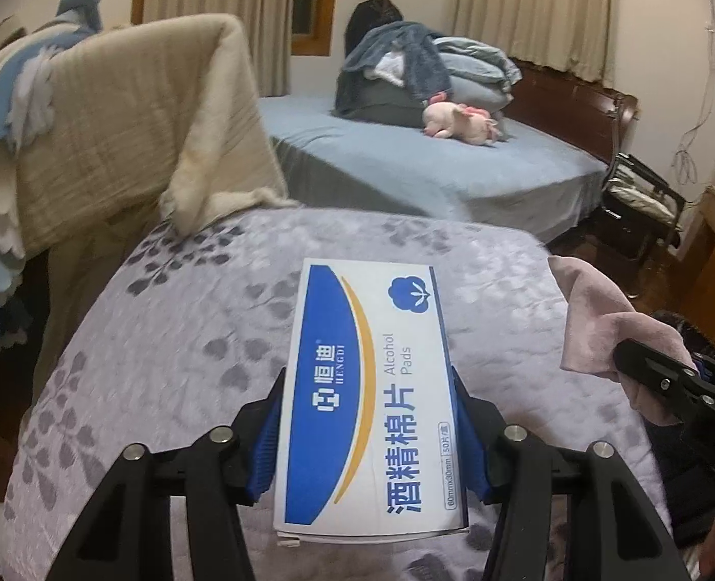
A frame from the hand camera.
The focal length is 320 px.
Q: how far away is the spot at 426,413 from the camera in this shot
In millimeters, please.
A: 89
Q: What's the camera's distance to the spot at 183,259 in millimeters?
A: 324
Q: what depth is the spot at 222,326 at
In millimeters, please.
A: 257
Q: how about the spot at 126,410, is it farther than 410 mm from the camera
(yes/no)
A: no
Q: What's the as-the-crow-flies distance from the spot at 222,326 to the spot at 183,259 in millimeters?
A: 126
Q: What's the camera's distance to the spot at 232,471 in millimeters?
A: 64
